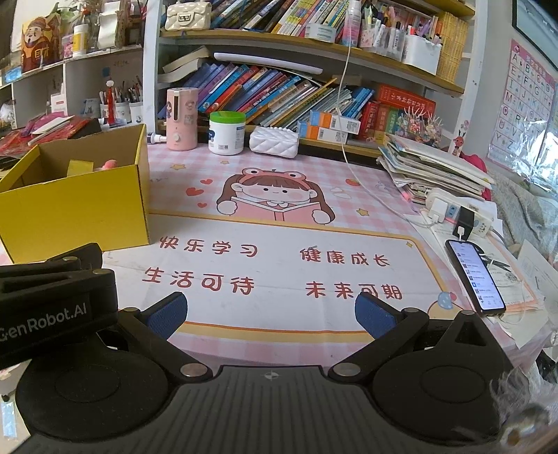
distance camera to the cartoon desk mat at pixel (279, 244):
37.1 centimeters
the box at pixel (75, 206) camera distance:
25.2 centimeters
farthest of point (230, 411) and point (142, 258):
Point (142, 258)
